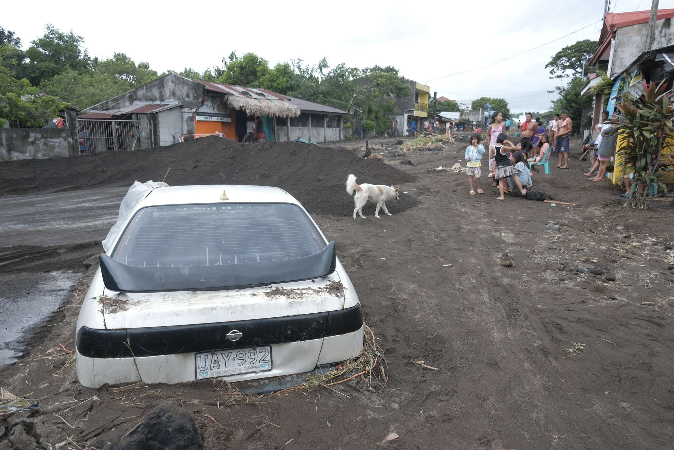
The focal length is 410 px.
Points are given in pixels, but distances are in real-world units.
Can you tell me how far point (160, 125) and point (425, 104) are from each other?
1752 inches

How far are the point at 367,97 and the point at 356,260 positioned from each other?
35.4 m

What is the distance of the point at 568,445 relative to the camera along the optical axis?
2.31 metres

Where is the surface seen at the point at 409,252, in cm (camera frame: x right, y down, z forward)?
(113, 43, 638)

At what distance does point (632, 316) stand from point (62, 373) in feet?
16.4

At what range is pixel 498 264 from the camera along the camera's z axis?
571 centimetres

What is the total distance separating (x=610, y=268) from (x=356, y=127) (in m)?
34.9

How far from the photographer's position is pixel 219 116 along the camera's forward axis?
22312 mm

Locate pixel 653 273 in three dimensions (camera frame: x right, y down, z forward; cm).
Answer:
(396, 60, 509)

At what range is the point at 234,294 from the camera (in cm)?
242

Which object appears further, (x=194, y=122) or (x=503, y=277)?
(x=194, y=122)

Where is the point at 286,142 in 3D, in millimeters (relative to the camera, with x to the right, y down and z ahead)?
(-1773, -2900, 14344)

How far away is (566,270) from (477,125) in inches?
2339

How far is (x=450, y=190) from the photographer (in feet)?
37.8

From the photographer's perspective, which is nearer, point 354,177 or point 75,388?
point 75,388

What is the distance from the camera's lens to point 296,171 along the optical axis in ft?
39.9

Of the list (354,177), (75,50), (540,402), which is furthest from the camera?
(75,50)

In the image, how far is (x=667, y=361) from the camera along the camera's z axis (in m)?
3.18

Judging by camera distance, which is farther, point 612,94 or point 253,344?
point 612,94

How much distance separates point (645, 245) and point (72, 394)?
23.9ft

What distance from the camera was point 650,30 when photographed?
1298 cm

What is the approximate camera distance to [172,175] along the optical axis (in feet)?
45.3

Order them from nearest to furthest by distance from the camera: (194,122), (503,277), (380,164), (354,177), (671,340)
(671,340) < (503,277) < (354,177) < (380,164) < (194,122)
